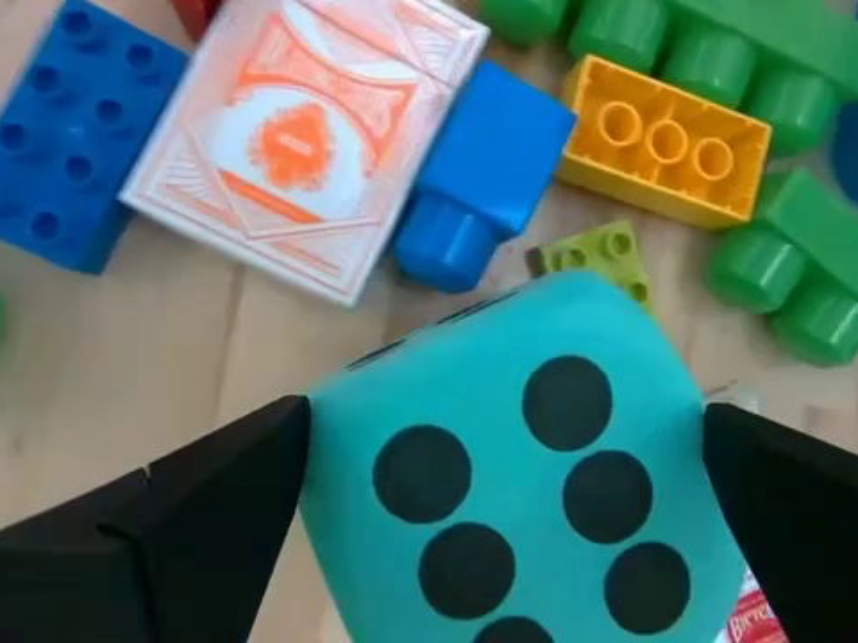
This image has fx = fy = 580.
Compared with the jaws, the long green brick near (807, 267) is further to the right in the image.
Toward the teal dice cube near (513, 517), the long green brick near (807, 267) must move in the image in this vertical direction: down.
To reach the long green brick near (807, 267), the teal dice cube near (513, 517) would have to move horizontally in the image, toward the right.
The depth of the teal dice cube near (513, 517) relative to the long green brick near (807, 267), from the camera's perspective: closer.
